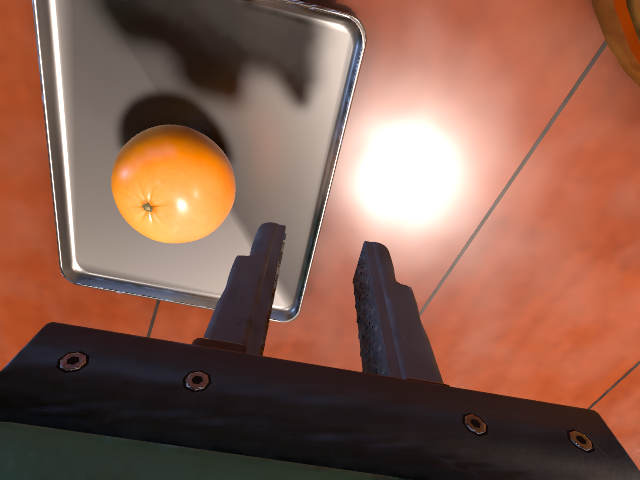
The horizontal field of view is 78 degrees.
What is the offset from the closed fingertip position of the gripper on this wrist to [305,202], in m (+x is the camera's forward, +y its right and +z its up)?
(0.140, -0.011, 0.034)

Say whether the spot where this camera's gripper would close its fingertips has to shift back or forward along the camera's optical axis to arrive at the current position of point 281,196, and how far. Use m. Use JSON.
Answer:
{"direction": "forward", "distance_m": 0.138}

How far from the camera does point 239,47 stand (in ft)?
0.839

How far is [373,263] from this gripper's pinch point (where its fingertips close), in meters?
0.027

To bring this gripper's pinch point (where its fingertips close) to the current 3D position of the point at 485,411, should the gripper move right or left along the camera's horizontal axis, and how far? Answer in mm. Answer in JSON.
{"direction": "right", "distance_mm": 31}

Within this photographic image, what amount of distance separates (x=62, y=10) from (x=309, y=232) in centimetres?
21.6

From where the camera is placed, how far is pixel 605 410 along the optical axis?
1.349ft

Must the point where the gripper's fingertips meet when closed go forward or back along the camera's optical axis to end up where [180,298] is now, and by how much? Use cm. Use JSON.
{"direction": "forward", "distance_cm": 17.6}

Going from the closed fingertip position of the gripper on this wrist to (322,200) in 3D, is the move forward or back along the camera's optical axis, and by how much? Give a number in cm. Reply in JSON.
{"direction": "forward", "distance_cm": 13.5}

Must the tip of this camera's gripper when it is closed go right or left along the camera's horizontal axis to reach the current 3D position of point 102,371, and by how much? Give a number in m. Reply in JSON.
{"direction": "left", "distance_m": 0.037}

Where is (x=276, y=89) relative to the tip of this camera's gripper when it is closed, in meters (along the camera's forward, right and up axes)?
(0.103, -0.030, 0.107)

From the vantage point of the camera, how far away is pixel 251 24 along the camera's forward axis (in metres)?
0.249

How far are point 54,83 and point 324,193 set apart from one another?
19.6cm

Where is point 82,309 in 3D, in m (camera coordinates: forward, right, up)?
(0.361, -0.216, -0.063)

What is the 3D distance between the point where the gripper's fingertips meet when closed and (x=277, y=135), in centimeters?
14.5

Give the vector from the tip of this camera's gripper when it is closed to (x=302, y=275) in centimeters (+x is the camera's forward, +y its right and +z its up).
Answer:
(17.0, -1.5, -2.4)

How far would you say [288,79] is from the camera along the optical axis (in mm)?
264

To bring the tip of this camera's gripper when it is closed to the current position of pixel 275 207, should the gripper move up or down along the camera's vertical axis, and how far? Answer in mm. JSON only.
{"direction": "up", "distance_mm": 31}

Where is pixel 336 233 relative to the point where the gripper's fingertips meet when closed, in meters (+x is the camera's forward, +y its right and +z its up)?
(0.156, 0.013, 0.011)

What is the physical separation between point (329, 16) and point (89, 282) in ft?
0.914
